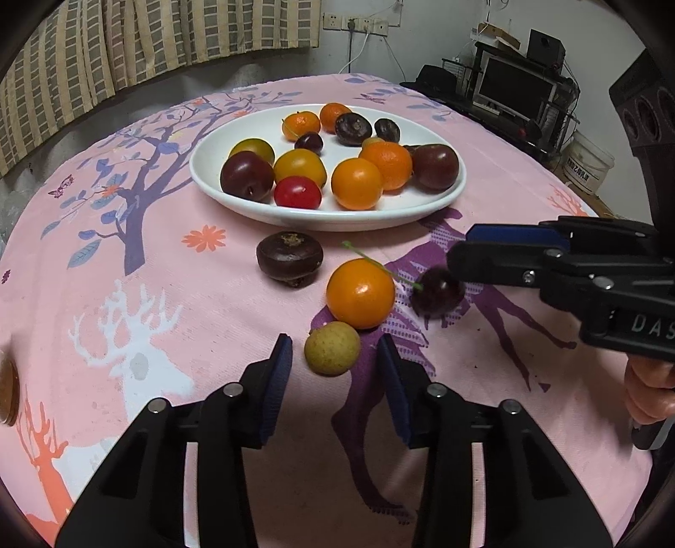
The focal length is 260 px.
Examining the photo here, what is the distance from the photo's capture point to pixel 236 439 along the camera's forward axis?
0.062m

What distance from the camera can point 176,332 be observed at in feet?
0.414

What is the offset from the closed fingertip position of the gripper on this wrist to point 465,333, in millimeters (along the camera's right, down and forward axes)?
(79, -2, 7)

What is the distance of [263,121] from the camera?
26.7 cm

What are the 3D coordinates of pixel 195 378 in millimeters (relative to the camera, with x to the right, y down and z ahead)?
(-71, 52, 113)

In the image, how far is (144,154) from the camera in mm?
267

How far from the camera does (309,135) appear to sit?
224 millimetres

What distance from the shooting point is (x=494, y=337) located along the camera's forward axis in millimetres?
136

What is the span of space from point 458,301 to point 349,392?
7.4 centimetres

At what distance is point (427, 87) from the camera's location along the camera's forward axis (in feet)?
3.004

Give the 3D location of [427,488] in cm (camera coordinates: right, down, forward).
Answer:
(2.3, 5.2, 4.5)

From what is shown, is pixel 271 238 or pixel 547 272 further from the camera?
pixel 271 238

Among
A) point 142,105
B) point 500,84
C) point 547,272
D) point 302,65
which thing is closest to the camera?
point 547,272

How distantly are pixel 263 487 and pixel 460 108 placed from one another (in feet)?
4.154

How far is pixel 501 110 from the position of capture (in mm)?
971

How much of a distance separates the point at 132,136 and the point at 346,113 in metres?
0.399

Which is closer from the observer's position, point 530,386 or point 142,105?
point 530,386

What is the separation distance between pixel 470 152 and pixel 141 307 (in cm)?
39.5

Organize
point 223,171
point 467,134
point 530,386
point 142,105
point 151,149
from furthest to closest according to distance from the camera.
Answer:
point 142,105 > point 467,134 > point 151,149 > point 223,171 > point 530,386

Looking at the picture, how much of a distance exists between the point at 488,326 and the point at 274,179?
0.177 metres

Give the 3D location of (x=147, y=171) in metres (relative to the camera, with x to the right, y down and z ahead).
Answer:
(-0.224, -0.128, 0.234)

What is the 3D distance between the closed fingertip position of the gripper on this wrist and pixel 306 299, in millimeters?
31

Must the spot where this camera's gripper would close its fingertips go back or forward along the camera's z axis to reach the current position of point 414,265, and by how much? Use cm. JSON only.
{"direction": "forward", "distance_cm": 3.6}

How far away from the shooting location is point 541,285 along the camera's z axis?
0.072 m

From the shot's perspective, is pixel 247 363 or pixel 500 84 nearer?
pixel 247 363

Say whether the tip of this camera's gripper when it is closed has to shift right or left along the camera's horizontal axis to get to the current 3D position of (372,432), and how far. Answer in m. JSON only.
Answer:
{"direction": "right", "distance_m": 0.018}
